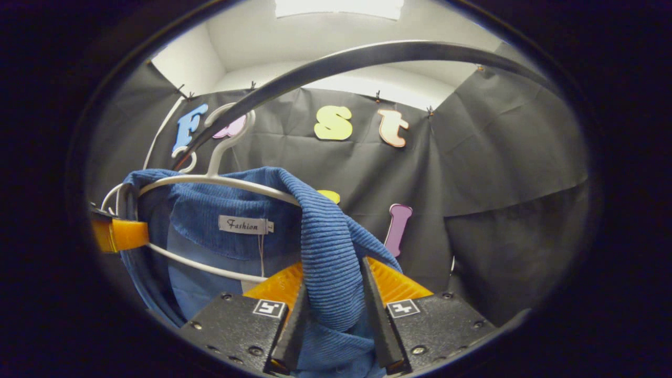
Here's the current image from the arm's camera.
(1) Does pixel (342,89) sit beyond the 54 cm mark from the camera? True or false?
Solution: True
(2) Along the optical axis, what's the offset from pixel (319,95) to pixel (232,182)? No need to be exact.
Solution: -66 cm
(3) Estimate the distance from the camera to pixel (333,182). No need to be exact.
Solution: 73 cm
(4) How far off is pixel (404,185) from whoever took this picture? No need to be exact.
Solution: 78 cm
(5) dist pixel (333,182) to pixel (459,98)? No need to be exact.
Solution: 90 cm
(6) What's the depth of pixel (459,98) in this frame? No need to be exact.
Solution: 60 cm
